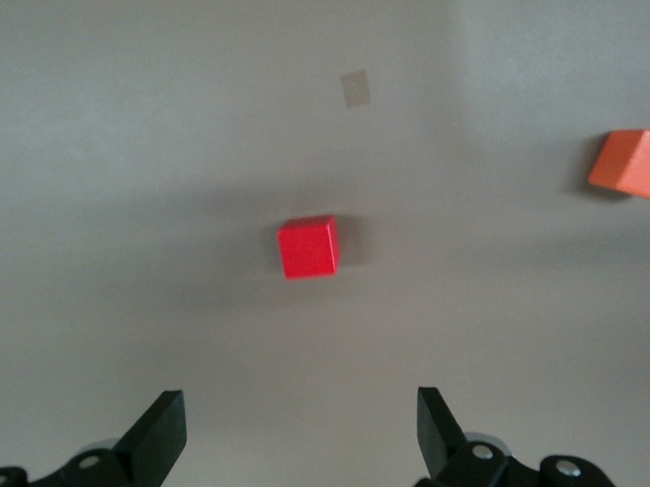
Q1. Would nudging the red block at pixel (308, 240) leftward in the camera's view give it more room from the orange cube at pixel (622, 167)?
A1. Yes

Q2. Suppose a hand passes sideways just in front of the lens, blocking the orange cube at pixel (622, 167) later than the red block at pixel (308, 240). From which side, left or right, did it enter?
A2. Left

